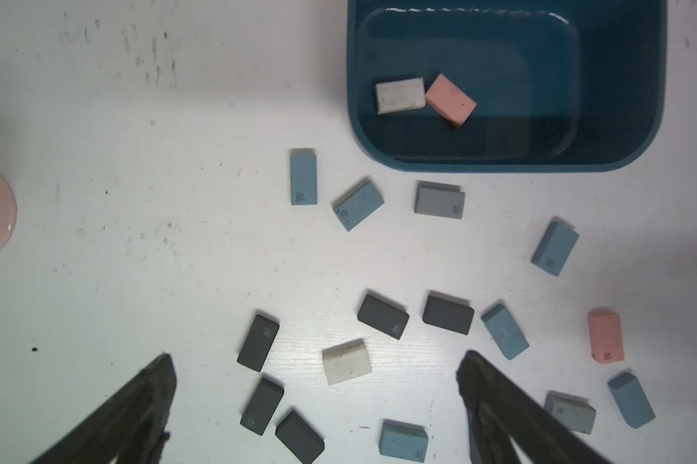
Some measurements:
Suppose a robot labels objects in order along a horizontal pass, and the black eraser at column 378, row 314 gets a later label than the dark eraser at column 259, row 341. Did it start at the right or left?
left

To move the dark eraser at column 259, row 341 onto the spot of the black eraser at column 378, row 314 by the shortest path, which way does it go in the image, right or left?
right

